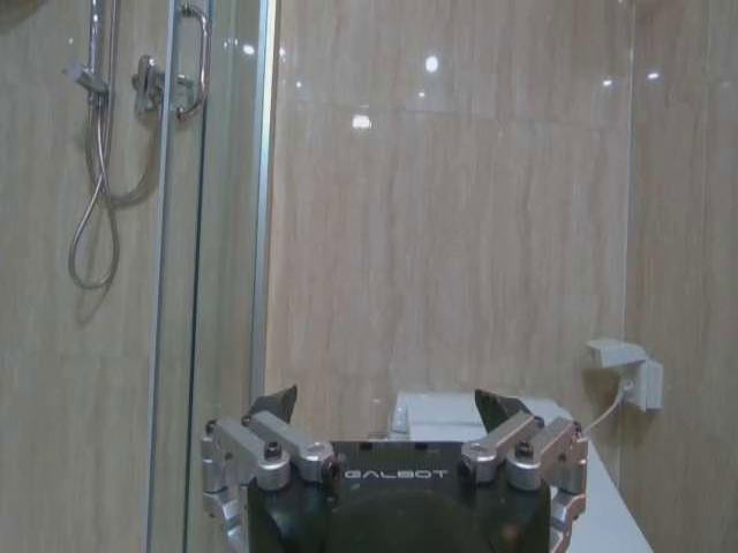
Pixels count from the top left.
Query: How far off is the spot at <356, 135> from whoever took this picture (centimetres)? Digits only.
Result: 107.6
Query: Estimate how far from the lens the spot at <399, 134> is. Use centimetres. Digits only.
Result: 107.9
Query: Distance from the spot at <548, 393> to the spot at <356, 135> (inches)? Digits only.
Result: 30.8
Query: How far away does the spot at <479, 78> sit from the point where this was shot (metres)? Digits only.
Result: 1.086
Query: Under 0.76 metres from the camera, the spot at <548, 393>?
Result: no
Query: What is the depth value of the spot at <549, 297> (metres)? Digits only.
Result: 1.089
